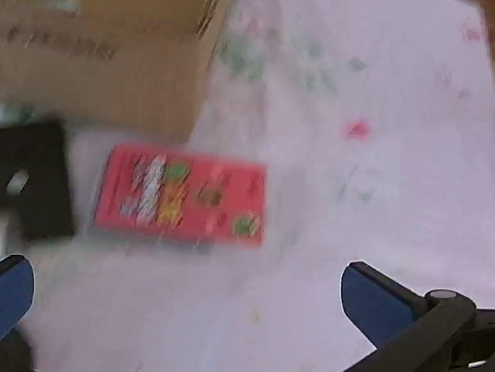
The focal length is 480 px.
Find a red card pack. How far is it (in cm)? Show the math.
Pixel: (157, 191)
Opposite edges: (102, 184), (264, 207)
Apparent size = sqrt((264 - 102)^2 + (207 - 184)^2) = 164 px
True size: about 7.7 cm
Depth = focal length * true size / apparent size = 480 * 7.7 / 164 = 22.5 cm
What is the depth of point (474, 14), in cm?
35.1
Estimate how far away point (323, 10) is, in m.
0.325
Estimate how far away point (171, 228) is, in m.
0.214
